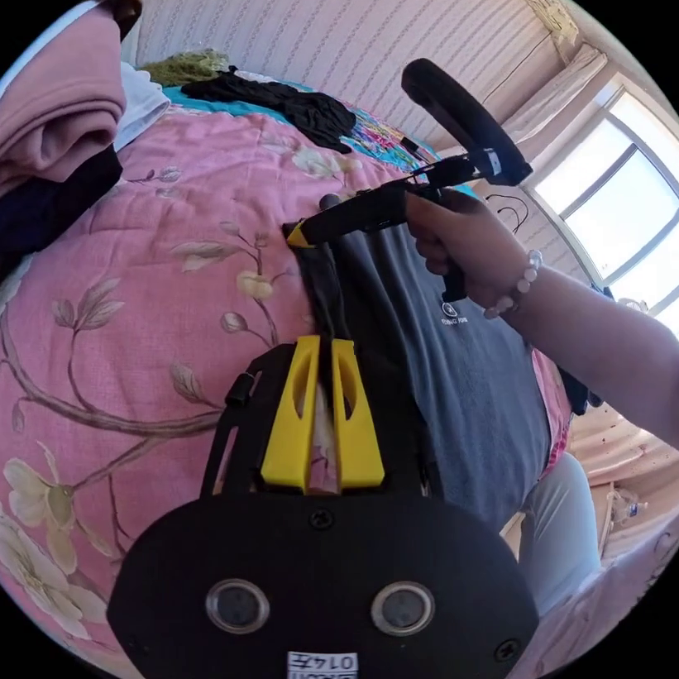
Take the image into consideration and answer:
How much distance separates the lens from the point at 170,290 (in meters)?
0.136

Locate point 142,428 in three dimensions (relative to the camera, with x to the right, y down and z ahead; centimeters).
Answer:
(-11.0, 5.1, 9.6)

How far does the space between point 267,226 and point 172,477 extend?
22.1cm

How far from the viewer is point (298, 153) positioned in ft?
1.038

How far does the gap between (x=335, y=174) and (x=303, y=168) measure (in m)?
0.066

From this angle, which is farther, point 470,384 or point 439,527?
point 470,384

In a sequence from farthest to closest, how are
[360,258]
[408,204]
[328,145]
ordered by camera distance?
[328,145]
[360,258]
[408,204]

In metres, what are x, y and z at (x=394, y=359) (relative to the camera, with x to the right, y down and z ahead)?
(0.051, 0.018, 0.209)

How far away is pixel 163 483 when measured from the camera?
0.301ft

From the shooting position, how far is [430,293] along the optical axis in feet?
1.008

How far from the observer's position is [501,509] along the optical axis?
7.98 inches

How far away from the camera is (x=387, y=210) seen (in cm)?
16.4

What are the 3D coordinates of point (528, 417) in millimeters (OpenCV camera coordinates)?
(318, 130, 305)

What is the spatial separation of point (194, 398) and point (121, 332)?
0.217ft

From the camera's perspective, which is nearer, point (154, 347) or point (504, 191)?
point (154, 347)

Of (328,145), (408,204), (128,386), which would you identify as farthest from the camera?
(328,145)

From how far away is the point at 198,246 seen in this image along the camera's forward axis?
6.40 inches

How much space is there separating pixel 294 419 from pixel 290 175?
1.096ft

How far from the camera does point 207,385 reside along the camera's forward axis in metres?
0.125

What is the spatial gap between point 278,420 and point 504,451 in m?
0.314

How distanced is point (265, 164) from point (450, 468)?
0.431 meters

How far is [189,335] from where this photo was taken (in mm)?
131

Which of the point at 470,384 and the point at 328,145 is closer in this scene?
the point at 470,384
